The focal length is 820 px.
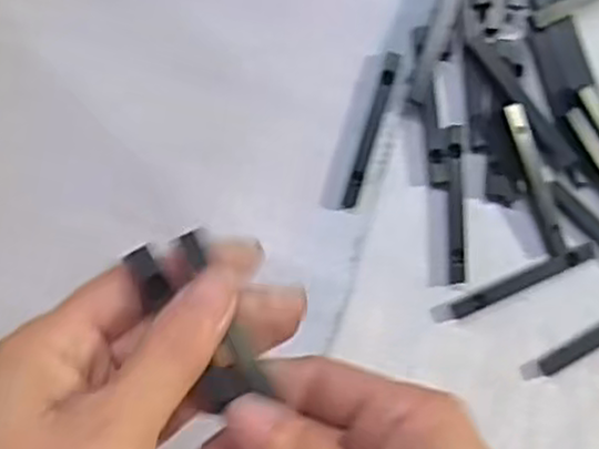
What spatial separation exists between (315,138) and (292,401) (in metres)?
0.17

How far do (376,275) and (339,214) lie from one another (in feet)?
0.11

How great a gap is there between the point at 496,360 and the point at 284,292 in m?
0.17

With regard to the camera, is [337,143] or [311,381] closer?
[311,381]

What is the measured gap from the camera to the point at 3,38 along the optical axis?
1.256ft

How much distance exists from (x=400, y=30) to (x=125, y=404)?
245mm

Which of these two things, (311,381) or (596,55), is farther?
(596,55)

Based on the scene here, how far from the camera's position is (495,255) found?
15.40 inches

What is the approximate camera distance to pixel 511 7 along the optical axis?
39.0 cm

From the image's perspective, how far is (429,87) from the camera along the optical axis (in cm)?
38.5

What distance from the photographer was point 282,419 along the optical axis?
9.55 inches

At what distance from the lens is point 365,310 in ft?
1.28

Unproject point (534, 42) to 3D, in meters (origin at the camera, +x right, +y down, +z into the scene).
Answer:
(0.116, -0.090, 0.394)

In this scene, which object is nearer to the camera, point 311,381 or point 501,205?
point 311,381

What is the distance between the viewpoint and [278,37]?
393 mm

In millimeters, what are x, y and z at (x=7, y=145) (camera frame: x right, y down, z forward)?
(-134, -36, 385)

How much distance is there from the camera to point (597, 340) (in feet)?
1.30

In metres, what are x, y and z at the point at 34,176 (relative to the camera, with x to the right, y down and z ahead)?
(-0.122, -0.022, 0.387)

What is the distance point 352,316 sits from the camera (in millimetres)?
391

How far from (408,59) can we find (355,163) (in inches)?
2.24

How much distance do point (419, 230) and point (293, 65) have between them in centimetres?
10.0
